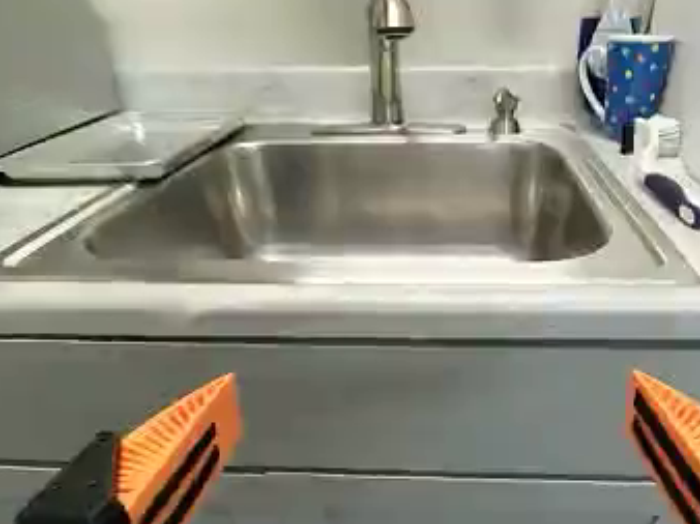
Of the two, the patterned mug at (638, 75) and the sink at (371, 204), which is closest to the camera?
patterned mug

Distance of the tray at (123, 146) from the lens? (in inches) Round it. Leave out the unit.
33

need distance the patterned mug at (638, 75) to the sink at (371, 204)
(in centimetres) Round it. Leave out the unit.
45

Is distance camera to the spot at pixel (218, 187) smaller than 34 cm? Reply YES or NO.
NO.

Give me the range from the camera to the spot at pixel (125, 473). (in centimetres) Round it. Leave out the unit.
14

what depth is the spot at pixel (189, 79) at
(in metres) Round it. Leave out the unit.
0.95

